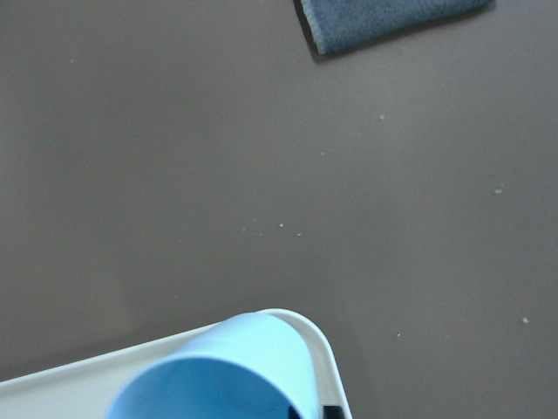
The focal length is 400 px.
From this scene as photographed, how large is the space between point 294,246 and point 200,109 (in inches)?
4.55

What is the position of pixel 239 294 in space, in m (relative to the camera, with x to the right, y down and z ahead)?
(-0.026, 0.056, 0.260)

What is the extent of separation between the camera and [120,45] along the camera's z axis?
29.7 centimetres

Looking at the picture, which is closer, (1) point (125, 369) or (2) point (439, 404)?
(2) point (439, 404)

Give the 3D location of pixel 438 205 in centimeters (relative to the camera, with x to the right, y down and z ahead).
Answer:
(9.8, -0.2, 24.9)

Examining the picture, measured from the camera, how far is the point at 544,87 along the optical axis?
0.249 meters

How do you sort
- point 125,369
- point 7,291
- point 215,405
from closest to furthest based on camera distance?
point 215,405, point 125,369, point 7,291

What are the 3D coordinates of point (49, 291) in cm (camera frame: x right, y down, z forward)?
(-16.0, 5.8, 28.0)

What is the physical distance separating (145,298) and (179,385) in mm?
84

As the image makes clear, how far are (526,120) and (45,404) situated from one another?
36.0 cm

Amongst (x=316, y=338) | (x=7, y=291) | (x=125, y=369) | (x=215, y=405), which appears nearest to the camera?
(x=215, y=405)

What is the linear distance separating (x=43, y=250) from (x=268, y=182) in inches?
6.60

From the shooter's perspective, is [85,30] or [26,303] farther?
[85,30]

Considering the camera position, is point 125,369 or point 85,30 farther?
point 85,30

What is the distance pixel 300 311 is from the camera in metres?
0.253

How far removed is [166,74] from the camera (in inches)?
11.34

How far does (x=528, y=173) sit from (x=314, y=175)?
0.130 metres

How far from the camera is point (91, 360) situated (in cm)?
26.5

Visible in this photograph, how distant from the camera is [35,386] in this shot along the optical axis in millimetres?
270

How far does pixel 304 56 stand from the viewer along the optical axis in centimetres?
27.5

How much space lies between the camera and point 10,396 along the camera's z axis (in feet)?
0.893

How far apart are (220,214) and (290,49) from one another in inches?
4.83

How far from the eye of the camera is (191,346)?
191mm
